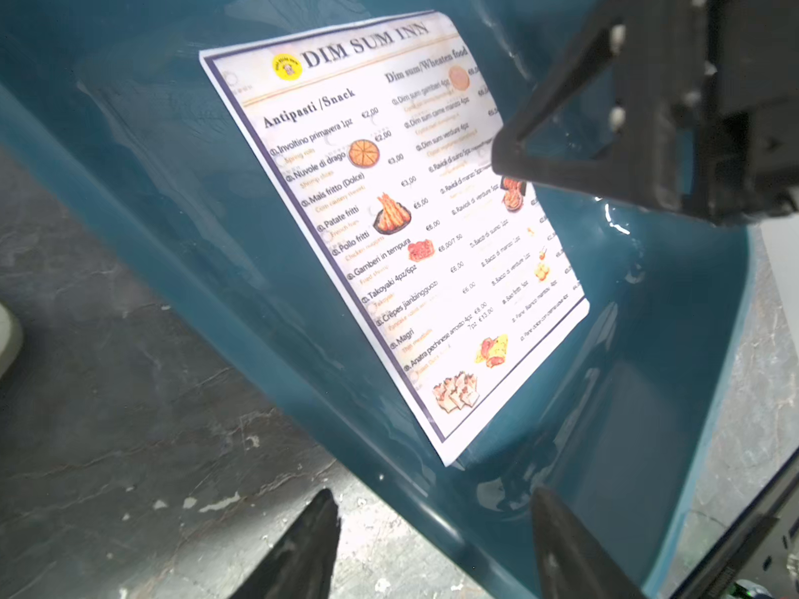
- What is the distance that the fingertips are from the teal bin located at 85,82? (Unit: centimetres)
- It measures 18.1 cm.
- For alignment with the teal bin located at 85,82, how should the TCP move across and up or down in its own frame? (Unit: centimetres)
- The gripper should go 12.7 cm left and 10.0 cm up.
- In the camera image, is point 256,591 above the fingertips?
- No.
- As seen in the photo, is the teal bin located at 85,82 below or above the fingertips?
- In the photo, the teal bin located at 85,82 is above the fingertips.
